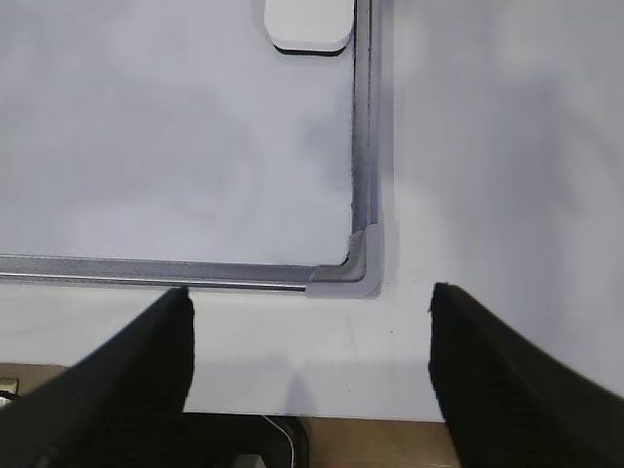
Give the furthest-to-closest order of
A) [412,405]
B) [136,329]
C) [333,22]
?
1. [333,22]
2. [412,405]
3. [136,329]

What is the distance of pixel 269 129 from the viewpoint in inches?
13.34

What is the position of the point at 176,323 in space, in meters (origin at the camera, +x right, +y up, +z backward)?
(-0.030, -0.023, -0.105)

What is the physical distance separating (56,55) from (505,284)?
35.6 cm

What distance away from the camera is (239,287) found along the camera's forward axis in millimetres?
302

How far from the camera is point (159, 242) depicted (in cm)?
31.7

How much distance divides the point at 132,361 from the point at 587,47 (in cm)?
38.8

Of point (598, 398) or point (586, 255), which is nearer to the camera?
point (598, 398)

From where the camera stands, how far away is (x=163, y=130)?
339 mm

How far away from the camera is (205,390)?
29.4cm

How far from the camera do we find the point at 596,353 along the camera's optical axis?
0.981ft

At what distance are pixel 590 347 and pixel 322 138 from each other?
0.22 meters

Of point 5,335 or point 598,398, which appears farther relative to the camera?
point 5,335

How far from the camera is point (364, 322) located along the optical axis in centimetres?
30.5

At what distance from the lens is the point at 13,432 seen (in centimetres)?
6.4

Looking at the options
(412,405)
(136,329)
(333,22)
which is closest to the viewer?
(136,329)

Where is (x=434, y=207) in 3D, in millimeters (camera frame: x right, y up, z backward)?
(81, 6, -324)

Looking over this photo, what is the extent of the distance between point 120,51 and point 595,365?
0.39 m

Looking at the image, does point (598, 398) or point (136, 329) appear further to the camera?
point (136, 329)

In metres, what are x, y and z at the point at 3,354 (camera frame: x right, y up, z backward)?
(-0.191, -0.085, -0.296)

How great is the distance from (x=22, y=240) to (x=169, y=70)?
6.01 inches

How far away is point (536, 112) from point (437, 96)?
0.232ft

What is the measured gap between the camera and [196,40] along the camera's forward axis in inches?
14.10
